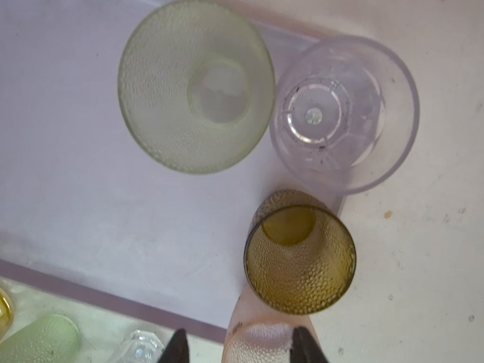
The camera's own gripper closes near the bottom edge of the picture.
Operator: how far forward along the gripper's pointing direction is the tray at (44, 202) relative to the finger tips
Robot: 18.6 centimetres.
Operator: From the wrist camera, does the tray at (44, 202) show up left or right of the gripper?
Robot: Left.
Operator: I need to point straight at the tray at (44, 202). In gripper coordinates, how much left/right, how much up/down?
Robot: Left: 18.6 centimetres, down: 7.0 centimetres.
